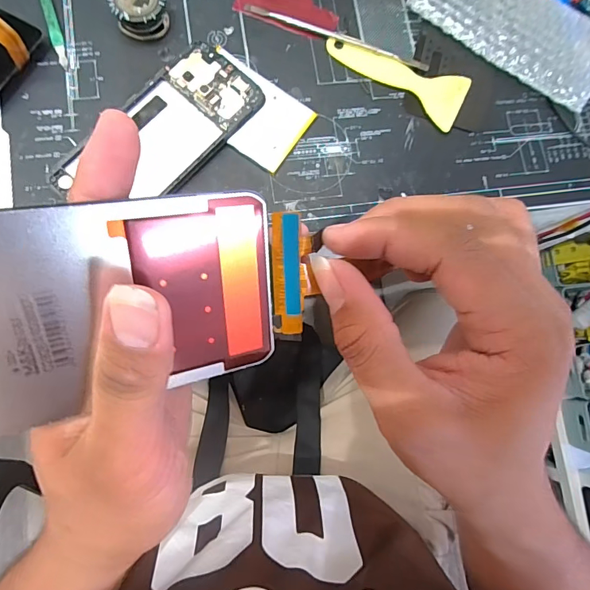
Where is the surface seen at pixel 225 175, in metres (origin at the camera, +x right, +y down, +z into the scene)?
(-0.054, -0.093, 0.313)

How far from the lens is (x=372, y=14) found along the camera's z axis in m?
0.348

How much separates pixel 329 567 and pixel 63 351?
22.6 cm

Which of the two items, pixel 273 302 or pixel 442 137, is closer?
pixel 273 302

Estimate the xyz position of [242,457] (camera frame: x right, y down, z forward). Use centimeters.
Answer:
(-6.0, 18.5, 45.9)

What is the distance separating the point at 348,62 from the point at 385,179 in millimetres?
107

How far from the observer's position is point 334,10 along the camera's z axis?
34.5 cm

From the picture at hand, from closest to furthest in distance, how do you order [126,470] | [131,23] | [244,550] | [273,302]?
[126,470]
[273,302]
[244,550]
[131,23]

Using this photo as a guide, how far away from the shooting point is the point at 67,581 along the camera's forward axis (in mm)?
165

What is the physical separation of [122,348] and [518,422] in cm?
13.5

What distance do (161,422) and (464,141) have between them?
0.324 m

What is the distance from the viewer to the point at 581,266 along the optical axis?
820mm

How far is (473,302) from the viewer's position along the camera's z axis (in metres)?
0.138

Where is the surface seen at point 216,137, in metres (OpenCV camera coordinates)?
(-0.060, -0.120, 0.307)

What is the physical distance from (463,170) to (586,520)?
812 millimetres

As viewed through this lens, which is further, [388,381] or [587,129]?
[587,129]

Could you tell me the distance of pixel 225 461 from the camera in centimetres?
45.0

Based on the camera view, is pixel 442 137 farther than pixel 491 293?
Yes

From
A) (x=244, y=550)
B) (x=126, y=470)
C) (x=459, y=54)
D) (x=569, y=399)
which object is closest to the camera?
(x=126, y=470)

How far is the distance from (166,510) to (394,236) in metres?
0.130

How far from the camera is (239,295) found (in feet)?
0.517

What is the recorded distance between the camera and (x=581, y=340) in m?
0.775

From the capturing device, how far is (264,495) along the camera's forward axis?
0.326 meters
